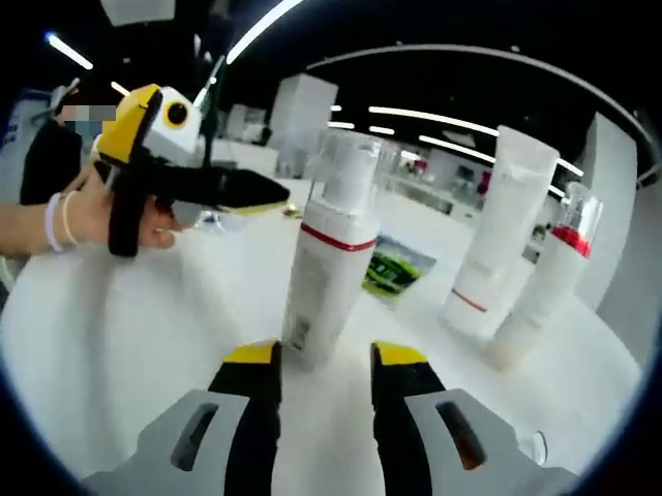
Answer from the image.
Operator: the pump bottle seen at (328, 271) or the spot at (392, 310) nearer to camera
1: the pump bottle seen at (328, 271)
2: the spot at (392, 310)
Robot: 1
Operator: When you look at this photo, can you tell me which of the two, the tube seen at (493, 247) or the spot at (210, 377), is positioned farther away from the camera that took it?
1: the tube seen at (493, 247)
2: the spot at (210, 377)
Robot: 1
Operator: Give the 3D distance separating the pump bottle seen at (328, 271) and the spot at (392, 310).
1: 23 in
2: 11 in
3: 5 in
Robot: 3
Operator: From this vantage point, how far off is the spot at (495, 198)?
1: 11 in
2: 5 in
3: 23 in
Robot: 2
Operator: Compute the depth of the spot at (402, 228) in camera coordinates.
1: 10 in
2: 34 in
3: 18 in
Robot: 3
